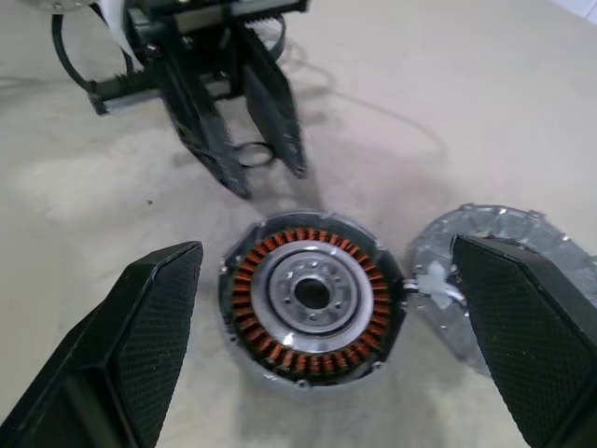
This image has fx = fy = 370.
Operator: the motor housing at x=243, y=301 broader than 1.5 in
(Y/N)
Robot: Y
